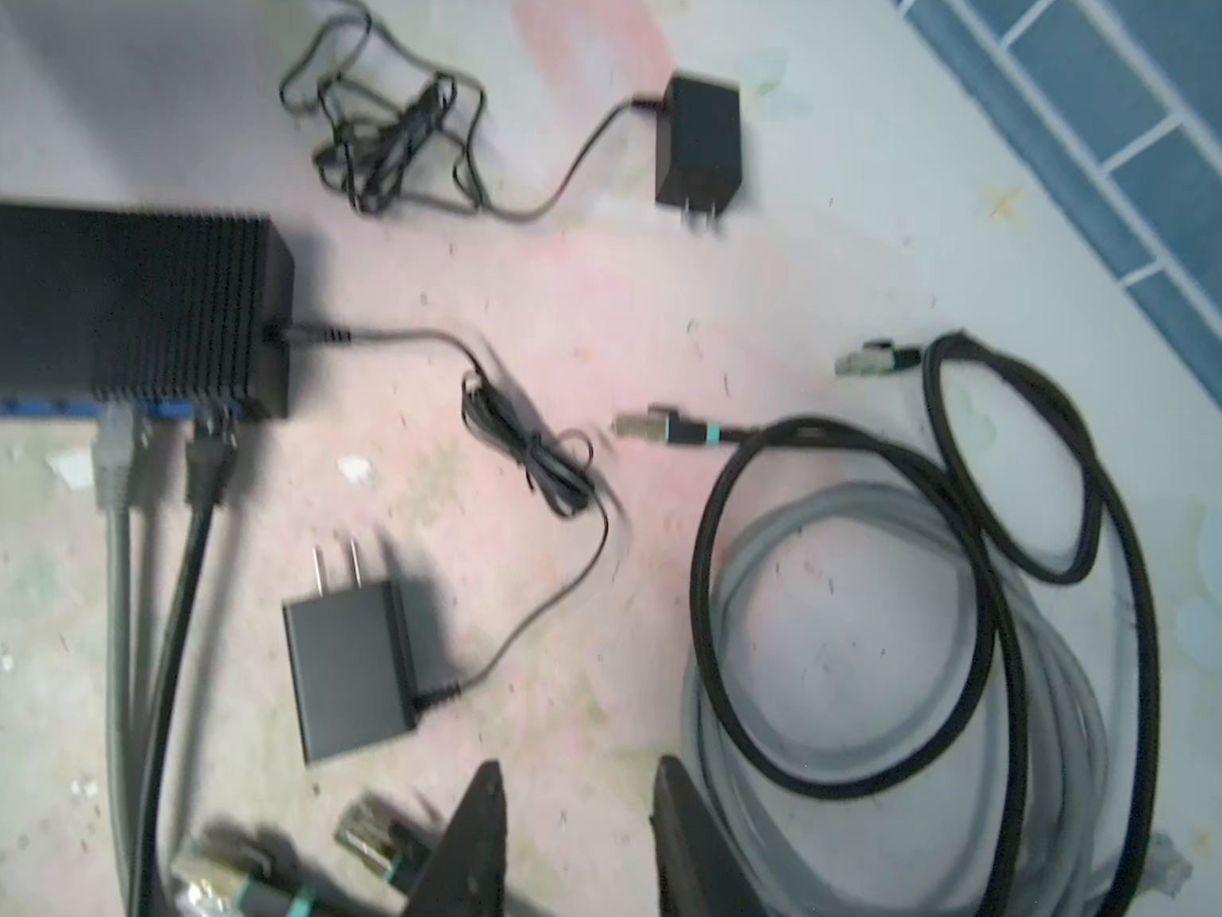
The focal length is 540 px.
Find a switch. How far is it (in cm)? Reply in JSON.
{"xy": [28, 304], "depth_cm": 17.7}
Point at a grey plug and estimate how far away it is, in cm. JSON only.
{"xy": [114, 465], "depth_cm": 18.1}
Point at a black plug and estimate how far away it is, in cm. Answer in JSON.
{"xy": [209, 465], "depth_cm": 18.6}
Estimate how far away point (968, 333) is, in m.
0.286
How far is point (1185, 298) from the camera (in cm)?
31.8
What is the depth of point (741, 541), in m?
0.225
